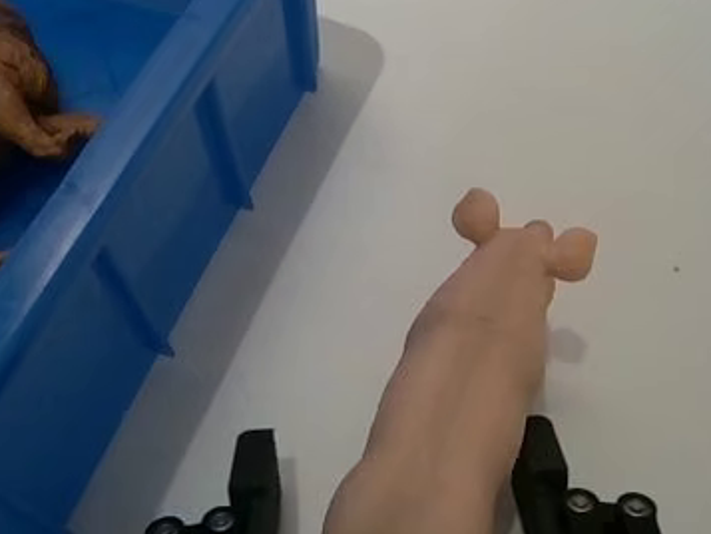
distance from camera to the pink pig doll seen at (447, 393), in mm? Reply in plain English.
Its depth is about 140 mm.
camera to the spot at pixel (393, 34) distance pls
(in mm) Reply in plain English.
About 262 mm.
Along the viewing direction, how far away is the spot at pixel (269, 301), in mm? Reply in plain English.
Its depth is about 211 mm.
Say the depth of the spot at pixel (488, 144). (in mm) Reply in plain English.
That's 236 mm.
